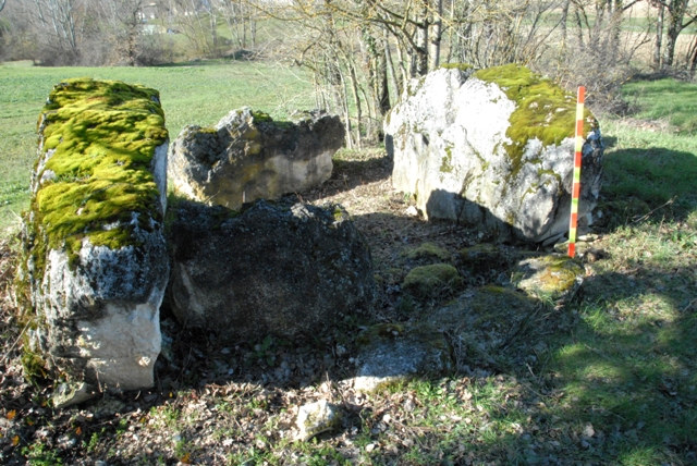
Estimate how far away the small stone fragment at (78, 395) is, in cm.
366.0
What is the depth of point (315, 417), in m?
3.562
